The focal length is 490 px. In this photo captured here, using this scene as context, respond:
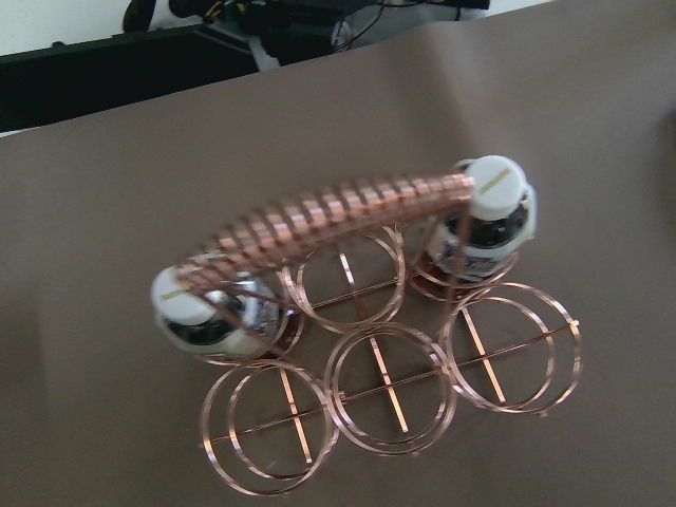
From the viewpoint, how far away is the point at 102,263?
1.505ft

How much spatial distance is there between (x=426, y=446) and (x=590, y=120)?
0.364 m

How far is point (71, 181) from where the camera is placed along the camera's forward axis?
48.4cm

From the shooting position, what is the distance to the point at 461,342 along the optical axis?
437mm

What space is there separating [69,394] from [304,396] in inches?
7.98

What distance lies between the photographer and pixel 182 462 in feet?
1.330

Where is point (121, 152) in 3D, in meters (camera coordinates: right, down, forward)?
(-0.218, -0.104, 0.494)

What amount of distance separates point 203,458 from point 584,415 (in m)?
0.323

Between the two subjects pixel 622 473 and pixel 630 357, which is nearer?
pixel 622 473

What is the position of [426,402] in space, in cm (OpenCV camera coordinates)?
(7.5, 12.5, 42.1)

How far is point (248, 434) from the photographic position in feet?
1.350

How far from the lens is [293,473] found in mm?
405

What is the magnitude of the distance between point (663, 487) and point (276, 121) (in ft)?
1.568

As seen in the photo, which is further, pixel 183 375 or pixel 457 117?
pixel 457 117

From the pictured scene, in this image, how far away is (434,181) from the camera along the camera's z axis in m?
0.273

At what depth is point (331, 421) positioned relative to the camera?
0.412 meters

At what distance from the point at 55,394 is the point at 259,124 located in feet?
1.029

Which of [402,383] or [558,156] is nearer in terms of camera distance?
[402,383]

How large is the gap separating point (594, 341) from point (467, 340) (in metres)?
0.112

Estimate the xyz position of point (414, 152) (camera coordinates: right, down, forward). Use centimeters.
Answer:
(7.7, -10.5, 49.6)

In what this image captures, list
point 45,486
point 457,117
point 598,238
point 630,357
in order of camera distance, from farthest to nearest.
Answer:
point 457,117
point 598,238
point 630,357
point 45,486

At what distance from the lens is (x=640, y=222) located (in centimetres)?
46.6

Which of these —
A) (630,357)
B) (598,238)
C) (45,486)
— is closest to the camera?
(45,486)
